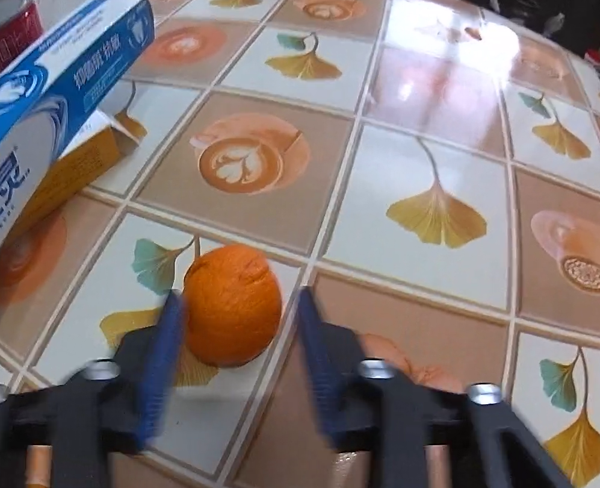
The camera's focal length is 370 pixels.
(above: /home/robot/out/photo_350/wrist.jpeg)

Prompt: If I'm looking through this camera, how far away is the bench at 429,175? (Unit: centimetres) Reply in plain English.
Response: I'd say 19.9 cm.

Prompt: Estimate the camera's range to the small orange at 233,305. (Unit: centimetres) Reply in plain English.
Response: Depth: 11.3 cm.

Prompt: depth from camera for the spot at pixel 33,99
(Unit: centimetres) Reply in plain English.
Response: It's roughly 12.2 cm from the lens.

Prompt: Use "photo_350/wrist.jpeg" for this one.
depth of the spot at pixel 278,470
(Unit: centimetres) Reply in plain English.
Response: Maybe 12.2 cm.

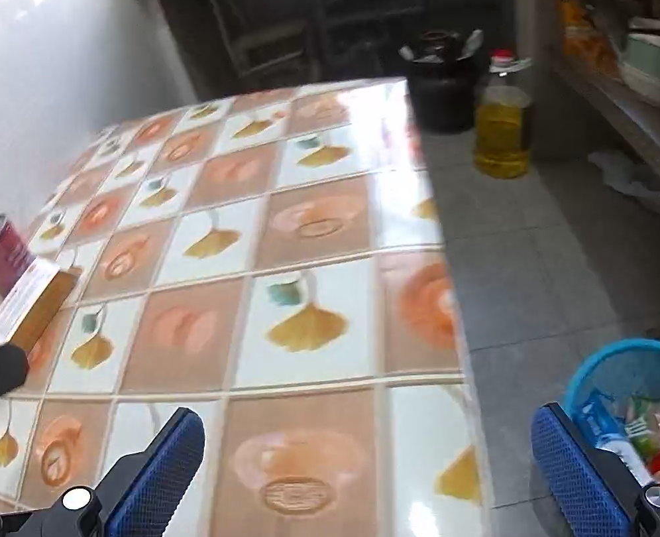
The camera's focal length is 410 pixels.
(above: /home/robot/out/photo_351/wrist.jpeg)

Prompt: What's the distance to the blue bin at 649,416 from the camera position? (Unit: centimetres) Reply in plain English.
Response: Approximately 41.9 cm.

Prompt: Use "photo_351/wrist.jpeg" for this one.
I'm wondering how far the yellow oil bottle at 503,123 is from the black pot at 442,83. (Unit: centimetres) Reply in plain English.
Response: 26.9 cm

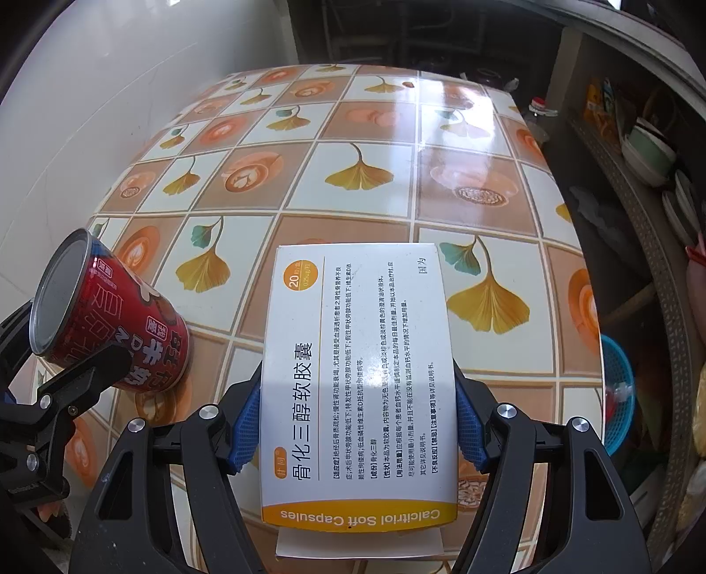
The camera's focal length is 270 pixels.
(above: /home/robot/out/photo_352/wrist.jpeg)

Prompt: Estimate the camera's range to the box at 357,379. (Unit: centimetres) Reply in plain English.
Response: I'd say 9.7 cm.

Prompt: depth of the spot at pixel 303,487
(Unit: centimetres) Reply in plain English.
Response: Roughly 7.8 cm.

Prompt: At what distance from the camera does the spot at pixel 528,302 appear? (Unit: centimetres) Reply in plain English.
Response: Somewhere near 16.0 cm.

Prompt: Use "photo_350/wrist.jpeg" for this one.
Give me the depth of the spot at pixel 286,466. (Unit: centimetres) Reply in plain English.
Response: That's 12.3 cm.

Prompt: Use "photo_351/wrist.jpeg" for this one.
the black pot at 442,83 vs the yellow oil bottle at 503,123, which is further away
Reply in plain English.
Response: I'd go with the black pot.

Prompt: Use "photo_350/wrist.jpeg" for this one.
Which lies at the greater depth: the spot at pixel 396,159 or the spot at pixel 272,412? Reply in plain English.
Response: Probably the spot at pixel 396,159.

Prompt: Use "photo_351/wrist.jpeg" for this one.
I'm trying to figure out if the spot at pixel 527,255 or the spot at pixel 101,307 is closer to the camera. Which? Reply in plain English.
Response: The closer one is the spot at pixel 101,307.

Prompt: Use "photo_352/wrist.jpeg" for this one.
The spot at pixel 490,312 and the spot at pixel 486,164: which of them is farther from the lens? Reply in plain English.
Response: The spot at pixel 486,164 sits farther back.

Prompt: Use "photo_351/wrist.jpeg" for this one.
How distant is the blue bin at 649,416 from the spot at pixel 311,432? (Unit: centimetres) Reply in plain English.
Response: Somewhere around 51.6 cm.

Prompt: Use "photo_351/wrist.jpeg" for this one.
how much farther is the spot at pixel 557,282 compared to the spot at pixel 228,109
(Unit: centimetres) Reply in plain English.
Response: I'd say 17.7 cm.

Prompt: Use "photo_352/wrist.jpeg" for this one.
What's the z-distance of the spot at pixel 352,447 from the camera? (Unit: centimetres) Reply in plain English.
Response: Maybe 8.5 cm.

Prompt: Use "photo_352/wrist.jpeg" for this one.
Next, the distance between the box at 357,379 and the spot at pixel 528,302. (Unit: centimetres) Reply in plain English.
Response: approx 13.5 cm

